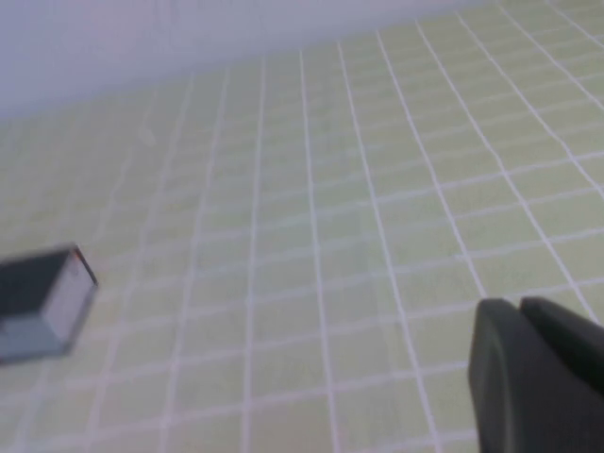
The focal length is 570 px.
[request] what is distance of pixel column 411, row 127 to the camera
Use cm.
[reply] 53.6 cm
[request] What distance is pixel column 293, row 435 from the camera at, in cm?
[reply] 31.2 cm
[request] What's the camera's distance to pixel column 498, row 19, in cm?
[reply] 68.4 cm
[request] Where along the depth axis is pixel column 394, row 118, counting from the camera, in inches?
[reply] 21.9 in
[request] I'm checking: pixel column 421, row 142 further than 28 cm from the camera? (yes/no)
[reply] yes
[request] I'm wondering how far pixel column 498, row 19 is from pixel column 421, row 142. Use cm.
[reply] 27.6 cm
